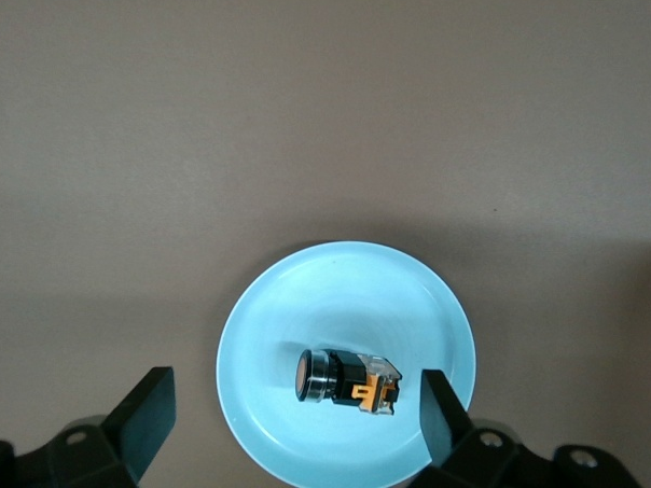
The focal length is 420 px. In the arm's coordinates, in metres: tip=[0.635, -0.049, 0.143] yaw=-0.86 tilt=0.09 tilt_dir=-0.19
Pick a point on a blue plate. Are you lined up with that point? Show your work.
Blue plate: pixel (355, 296)
Where the gripper would land: (295, 313)
Error right in the picture ≈ 0.044 m
Error up in the picture ≈ 0.011 m
Picture right, in the arm's axes = (cos(yaw), sin(yaw)) = (cos(-0.86), sin(-0.86)) = (0.652, -0.758)
Picture up, in the arm's axes = (-sin(yaw), cos(yaw)) = (0.758, 0.652)
Move = error right · picture right + error up · picture up = 0.044 · (0.652, -0.758) + 0.011 · (0.758, 0.652) = (0.037, -0.026) m
Goal = tip + move = (0.635, -0.049) + (0.037, -0.026) = (0.672, -0.075) m
Distance to move = √(0.037² + (-0.026)²) = 0.045 m
Lined up (within 0.02 m)? 0.045 ≥ 0.02, so no
